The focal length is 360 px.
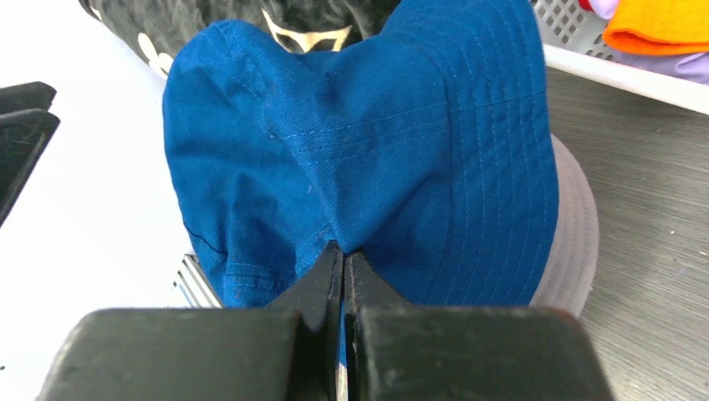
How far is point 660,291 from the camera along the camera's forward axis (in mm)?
265

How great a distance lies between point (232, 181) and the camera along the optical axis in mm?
205

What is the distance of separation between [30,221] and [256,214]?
68.0 cm

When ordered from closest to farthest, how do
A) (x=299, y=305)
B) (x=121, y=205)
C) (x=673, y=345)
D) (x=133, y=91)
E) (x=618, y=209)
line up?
(x=299, y=305) < (x=673, y=345) < (x=618, y=209) < (x=133, y=91) < (x=121, y=205)

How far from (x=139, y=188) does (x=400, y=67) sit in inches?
29.40

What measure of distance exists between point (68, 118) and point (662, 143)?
816 mm

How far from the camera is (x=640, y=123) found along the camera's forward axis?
0.30m

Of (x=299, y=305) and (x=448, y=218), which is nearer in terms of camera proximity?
(x=299, y=305)

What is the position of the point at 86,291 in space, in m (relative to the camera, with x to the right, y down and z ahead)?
(-0.542, 0.177, 0.735)

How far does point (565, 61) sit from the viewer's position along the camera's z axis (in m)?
0.25

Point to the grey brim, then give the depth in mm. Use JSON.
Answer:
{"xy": [573, 251], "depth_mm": 193}

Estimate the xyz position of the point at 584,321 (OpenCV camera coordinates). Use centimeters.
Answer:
(19.2, 9.5, 29.3)

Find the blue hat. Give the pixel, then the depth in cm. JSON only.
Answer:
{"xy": [376, 143], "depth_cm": 12.7}

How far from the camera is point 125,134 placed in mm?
683

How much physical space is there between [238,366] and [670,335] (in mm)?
338

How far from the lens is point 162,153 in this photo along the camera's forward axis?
2.413ft

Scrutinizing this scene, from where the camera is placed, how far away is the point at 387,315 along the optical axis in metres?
0.04

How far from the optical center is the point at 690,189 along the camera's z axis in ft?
0.88

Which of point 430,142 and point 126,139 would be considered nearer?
point 430,142
